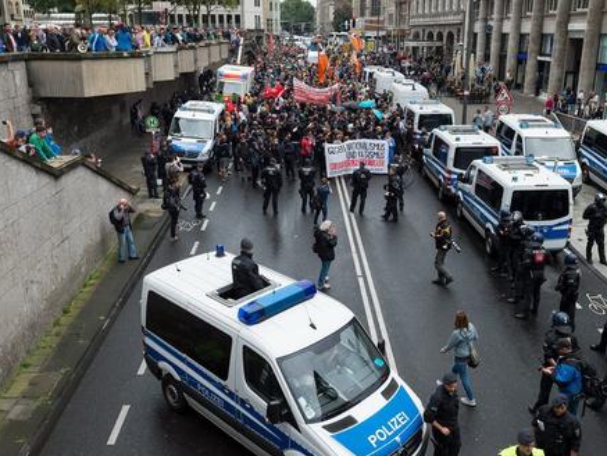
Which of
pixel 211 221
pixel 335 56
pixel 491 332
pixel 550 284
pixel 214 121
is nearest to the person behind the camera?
pixel 491 332

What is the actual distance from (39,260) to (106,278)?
8.76 ft

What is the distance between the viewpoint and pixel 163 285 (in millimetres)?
8422

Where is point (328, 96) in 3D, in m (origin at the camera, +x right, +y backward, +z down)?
(1.23, -30.33, -6.42)

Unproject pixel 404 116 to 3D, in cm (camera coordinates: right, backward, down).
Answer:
(461, -2800, -508)

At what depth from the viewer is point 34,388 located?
9338 millimetres

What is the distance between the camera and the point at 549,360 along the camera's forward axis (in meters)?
8.14

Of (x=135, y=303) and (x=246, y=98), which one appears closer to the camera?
(x=135, y=303)

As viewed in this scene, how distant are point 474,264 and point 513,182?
7.10 ft

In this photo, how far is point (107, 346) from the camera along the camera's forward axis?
10.8 metres

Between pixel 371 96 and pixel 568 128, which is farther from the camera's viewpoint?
pixel 371 96

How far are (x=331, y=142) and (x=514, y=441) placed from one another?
15685 millimetres

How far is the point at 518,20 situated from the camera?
47.9 m

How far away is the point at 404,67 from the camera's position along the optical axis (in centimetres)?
5706

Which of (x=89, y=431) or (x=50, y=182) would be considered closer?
(x=89, y=431)

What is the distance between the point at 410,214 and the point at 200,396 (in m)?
11.8

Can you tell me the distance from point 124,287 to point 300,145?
10874 millimetres

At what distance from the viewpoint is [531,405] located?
29.5 feet

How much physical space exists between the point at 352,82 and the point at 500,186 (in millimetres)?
31598

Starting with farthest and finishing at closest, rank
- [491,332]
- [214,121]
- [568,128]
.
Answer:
[568,128] → [214,121] → [491,332]

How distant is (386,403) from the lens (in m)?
7.00

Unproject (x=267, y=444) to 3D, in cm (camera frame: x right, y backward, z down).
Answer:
(-41, -713, 247)

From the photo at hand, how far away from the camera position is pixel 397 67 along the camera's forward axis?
6268 centimetres
